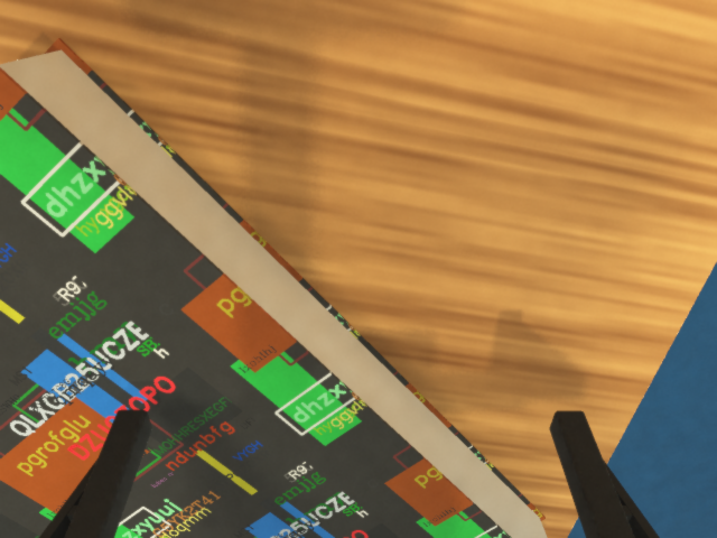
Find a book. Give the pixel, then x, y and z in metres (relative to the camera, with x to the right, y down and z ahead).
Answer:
(195, 351), at (-0.038, 0.019, 0.130)

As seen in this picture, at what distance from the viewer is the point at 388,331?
0.17 meters

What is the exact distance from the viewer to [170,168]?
137 mm

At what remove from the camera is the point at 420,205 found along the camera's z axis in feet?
0.50

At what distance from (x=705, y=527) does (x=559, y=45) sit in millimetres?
1919

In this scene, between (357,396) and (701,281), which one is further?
(701,281)

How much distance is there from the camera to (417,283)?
6.37 inches

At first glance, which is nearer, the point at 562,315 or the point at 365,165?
the point at 365,165

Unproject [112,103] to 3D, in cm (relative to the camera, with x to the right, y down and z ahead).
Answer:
(-5.9, -3.9, 13.3)

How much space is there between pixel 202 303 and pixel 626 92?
11.6 centimetres

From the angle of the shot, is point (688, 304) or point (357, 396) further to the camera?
point (688, 304)

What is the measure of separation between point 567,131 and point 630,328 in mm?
68

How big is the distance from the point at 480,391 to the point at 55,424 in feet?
0.40

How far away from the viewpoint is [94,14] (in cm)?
12.7

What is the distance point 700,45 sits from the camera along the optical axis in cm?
13.6

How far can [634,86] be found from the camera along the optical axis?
0.14 meters

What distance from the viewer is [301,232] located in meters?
0.15

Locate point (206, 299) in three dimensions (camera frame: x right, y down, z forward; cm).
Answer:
(-3.4, 0.7, 12.4)
